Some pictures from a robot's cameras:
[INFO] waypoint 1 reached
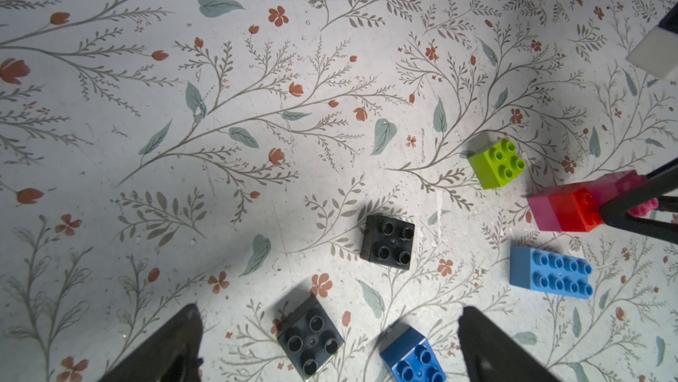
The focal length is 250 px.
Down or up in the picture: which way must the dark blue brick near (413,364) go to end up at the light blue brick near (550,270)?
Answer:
up
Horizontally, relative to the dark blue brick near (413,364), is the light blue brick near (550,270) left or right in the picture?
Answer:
right
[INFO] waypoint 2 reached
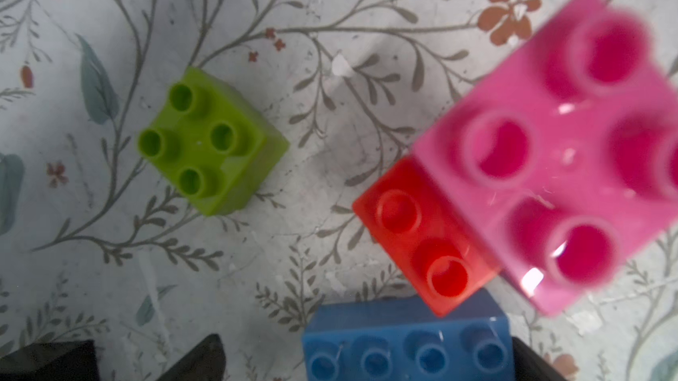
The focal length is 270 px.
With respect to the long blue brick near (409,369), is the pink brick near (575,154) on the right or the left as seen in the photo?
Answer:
right
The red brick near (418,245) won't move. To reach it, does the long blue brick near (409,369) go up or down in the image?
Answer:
up
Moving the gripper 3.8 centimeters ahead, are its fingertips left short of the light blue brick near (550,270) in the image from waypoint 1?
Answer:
Yep.
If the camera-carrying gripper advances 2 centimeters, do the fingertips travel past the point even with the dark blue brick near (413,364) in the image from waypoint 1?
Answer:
Nope.
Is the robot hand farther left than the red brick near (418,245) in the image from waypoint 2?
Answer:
Yep.
